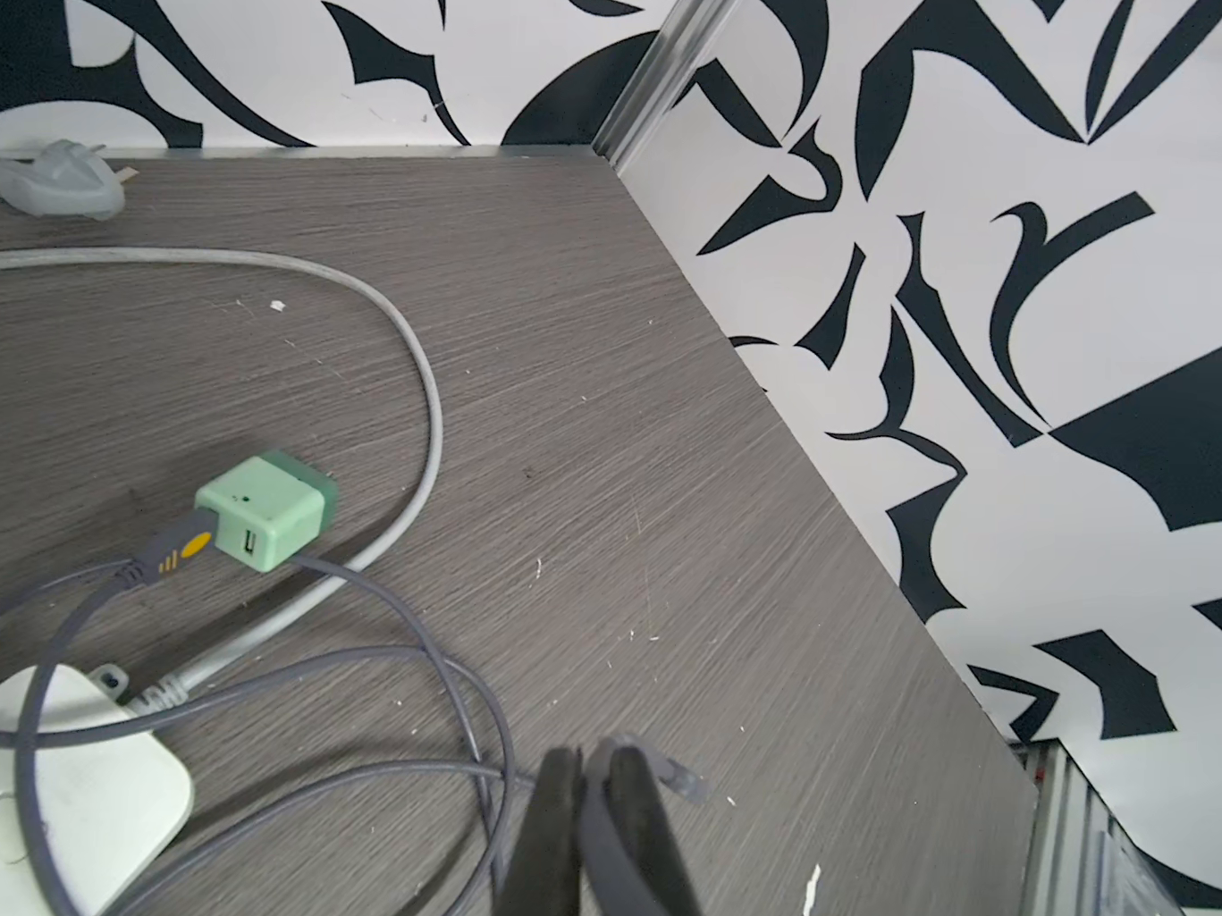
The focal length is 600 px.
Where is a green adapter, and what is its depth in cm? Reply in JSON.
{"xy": [273, 496], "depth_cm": 25.5}
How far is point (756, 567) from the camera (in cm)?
48.0
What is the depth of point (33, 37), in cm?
29.9
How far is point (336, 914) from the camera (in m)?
0.240
